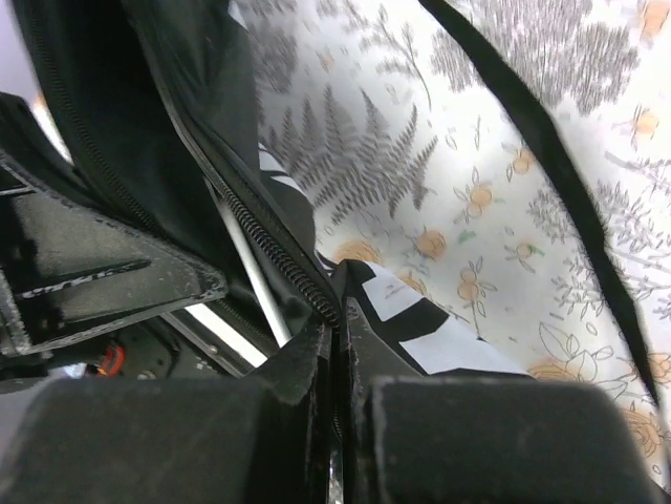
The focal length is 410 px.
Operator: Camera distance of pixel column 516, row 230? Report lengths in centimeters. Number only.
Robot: 25.1
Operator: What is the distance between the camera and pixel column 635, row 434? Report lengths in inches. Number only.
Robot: 8.7
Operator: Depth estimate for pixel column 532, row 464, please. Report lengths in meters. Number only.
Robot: 0.030
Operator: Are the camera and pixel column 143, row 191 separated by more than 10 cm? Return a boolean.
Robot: True
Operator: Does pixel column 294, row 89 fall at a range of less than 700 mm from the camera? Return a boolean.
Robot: True
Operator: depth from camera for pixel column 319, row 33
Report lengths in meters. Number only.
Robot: 0.316
